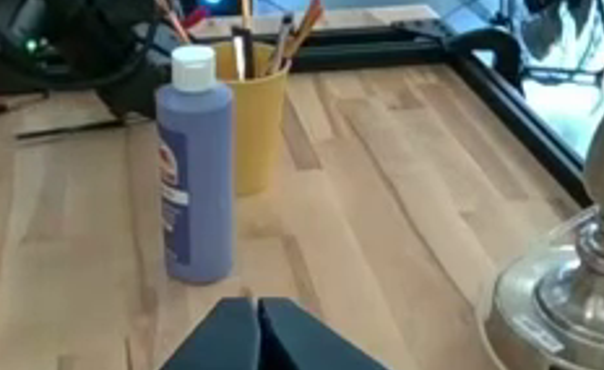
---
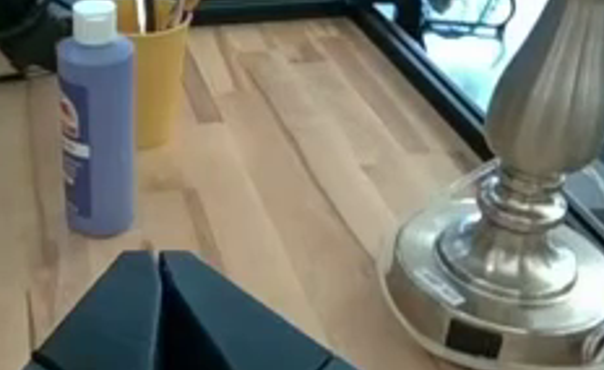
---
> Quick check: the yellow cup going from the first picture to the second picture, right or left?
left
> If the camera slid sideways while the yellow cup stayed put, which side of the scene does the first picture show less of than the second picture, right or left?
right
